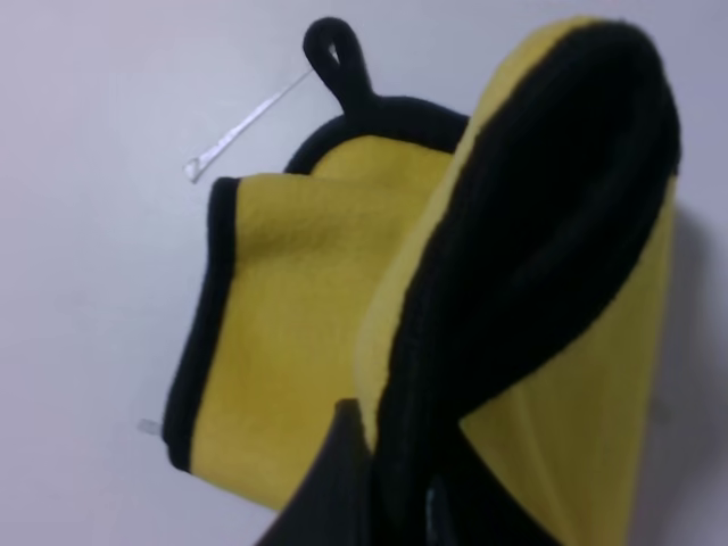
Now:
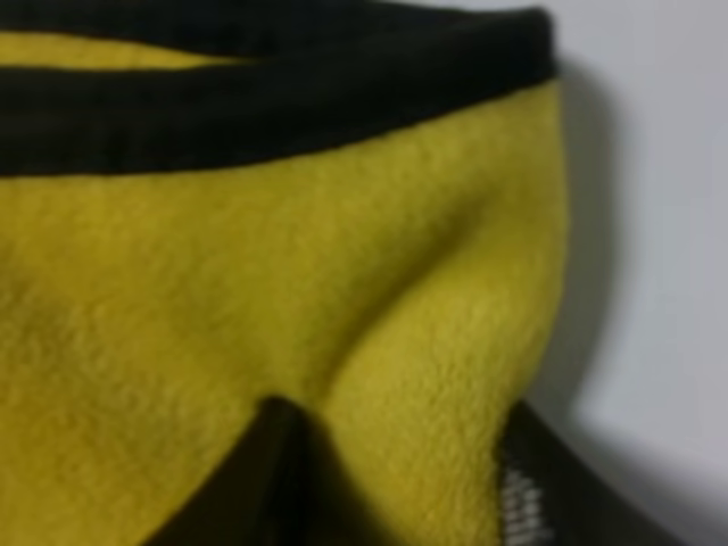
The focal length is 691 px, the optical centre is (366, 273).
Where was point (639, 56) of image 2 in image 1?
out of view
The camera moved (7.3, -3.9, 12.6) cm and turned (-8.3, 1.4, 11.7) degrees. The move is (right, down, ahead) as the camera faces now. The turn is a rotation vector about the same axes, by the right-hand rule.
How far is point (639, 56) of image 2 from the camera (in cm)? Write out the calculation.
Match in image 1: out of view, so can't triangulate
Estimated depth ≈ 10.4 cm
